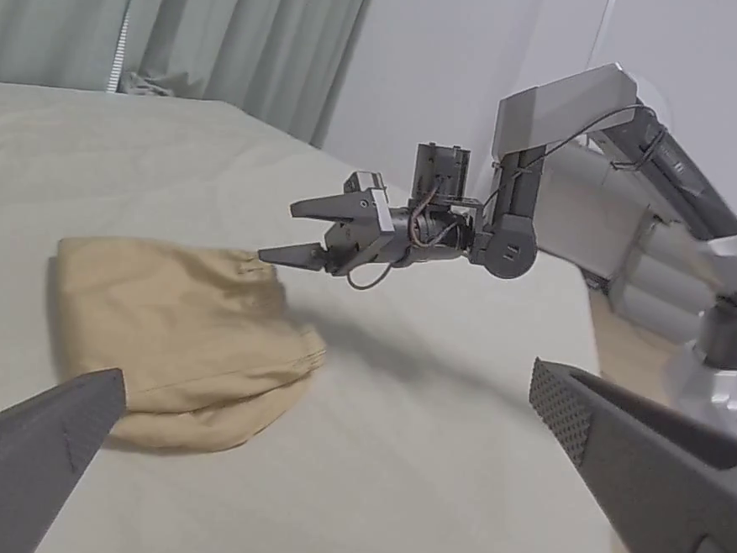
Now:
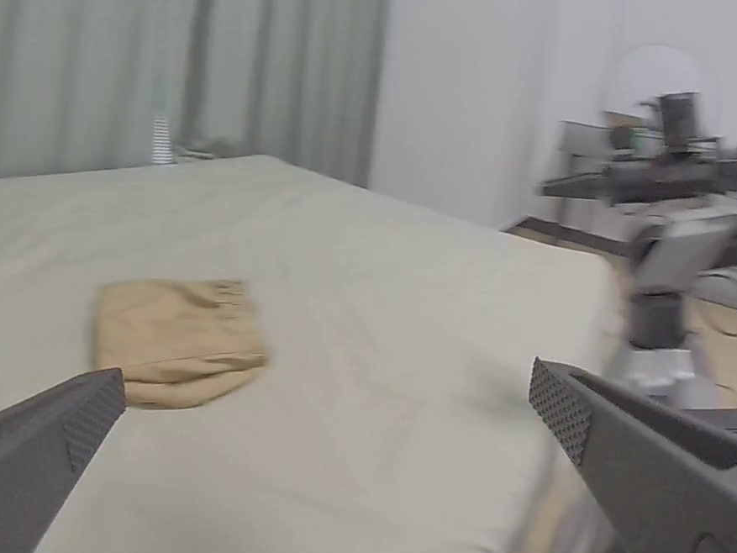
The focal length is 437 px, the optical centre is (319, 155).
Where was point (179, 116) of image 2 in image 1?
[145, 39]
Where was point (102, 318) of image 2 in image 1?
[78, 297]
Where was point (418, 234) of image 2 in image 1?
hidden
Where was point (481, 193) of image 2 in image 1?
hidden
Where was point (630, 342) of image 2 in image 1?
[710, 368]
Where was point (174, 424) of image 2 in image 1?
[211, 479]
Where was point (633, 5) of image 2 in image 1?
[614, 32]
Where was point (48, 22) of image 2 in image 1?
out of view
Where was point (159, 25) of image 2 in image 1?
out of view
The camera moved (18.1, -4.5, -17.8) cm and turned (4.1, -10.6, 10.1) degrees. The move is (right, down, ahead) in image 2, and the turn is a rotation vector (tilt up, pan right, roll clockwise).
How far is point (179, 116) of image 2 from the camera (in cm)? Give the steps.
Same point in image 1: (145, 39)
Lens distortion: too large to triangulate
Depth by eye: about 166.9 cm
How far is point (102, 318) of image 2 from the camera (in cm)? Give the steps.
Same point in image 1: (78, 297)
Lens distortion: too large to triangulate
Depth by eye: about 55.4 cm
